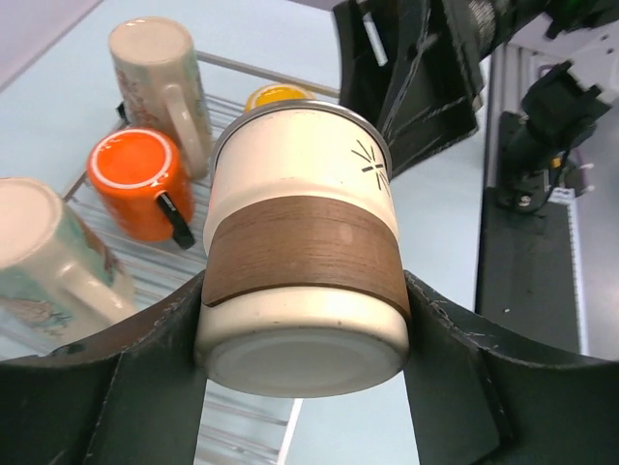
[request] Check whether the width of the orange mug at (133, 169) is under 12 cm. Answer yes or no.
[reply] Yes
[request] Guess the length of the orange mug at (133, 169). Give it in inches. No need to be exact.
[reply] 4 in
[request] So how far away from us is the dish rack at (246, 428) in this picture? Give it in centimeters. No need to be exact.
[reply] 36 cm
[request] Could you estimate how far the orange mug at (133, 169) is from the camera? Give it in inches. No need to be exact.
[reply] 14 in
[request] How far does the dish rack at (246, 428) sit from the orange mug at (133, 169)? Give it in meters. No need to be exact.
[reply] 0.27 m
